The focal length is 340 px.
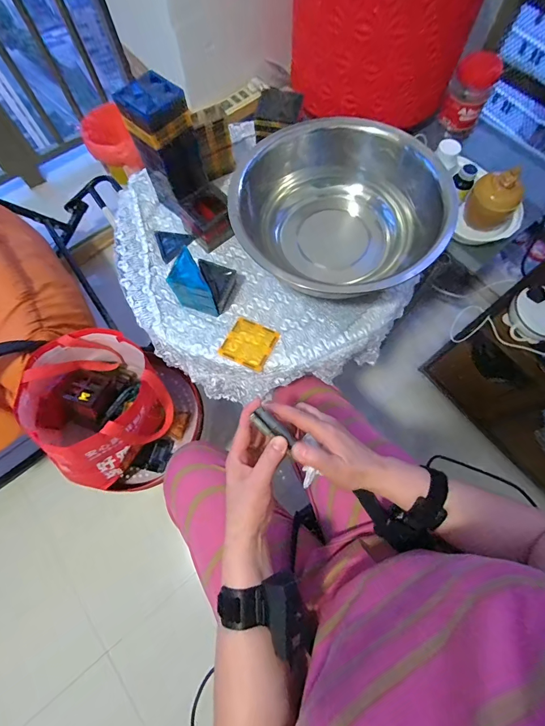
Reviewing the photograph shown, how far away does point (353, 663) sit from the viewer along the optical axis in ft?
0.867

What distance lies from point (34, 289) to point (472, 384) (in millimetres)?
1382

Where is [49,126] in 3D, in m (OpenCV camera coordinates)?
(-0.888, -0.942, 1.338)

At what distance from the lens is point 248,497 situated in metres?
0.371

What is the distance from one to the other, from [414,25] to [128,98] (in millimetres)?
543

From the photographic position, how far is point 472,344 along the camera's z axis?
1165mm

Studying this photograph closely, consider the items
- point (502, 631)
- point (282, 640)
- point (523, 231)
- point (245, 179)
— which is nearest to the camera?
point (502, 631)

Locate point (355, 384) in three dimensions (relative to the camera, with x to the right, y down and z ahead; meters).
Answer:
(0.300, 0.079, 1.216)

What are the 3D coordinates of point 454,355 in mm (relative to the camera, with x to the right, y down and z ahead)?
(667, -26, 1231)

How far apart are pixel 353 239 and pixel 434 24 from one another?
0.400 meters

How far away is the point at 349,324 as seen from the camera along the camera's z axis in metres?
0.561

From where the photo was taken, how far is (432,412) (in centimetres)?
111.7

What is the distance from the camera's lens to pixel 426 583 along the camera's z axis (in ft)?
1.003

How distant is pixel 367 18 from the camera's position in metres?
0.630

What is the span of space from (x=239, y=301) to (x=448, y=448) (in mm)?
899

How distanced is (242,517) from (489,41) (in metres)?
1.439

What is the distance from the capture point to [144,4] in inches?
29.00

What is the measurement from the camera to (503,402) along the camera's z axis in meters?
1.148

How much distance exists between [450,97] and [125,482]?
47.49 inches

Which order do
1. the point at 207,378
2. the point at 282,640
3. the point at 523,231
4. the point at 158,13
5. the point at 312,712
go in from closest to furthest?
the point at 312,712 < the point at 282,640 < the point at 207,378 < the point at 158,13 < the point at 523,231

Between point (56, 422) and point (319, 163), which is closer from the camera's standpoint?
point (319, 163)

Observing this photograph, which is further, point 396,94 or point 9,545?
point 9,545

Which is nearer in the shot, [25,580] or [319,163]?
[319,163]
